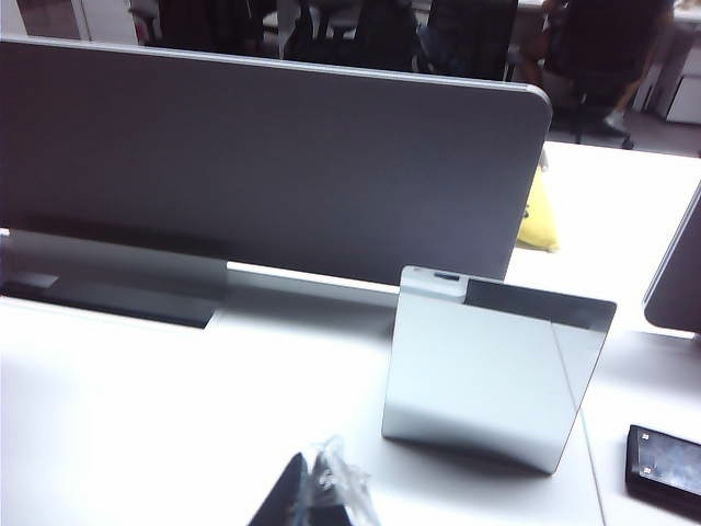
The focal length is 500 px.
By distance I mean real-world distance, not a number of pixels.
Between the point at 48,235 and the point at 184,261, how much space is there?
0.757 ft

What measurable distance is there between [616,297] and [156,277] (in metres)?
0.757

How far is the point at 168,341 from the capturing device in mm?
700

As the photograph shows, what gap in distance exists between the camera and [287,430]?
596mm

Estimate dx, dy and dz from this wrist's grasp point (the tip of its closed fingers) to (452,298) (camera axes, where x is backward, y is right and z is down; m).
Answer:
(-0.385, 0.102, -0.001)

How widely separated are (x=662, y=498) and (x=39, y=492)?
2.189 ft

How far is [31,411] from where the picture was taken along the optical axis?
59.7 centimetres

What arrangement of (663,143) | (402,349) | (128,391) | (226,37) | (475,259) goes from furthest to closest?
1. (663,143)
2. (226,37)
3. (475,259)
4. (128,391)
5. (402,349)

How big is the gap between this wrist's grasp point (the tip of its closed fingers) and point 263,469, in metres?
0.506

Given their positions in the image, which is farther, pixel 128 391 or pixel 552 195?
pixel 552 195

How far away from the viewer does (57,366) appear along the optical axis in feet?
2.142

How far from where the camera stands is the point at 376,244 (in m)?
0.746

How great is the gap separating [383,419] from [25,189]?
2.193ft

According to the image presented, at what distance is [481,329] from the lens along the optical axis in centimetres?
49.0

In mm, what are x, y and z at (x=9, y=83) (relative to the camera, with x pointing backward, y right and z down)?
(-689, -481, -246)

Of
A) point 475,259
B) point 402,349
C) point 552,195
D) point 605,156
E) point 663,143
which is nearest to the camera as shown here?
point 402,349

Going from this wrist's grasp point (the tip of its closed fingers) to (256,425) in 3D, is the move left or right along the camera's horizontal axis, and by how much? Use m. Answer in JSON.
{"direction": "left", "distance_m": 0.111}

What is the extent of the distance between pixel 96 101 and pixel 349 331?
47.4 cm

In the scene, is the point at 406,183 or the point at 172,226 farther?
the point at 172,226

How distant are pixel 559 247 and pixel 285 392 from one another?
0.602 m

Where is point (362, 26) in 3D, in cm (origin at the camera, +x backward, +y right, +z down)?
(-251.8, 2.6, -118.1)

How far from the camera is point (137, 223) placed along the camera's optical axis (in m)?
0.799

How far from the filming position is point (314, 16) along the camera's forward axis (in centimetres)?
264.8

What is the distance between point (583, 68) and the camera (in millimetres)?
2848

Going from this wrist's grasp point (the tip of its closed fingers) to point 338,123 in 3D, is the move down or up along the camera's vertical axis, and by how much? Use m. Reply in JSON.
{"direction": "up", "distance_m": 0.216}

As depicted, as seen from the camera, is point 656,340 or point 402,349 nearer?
point 402,349

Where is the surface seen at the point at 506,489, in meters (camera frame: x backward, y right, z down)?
(-0.551, 0.165, 0.251)
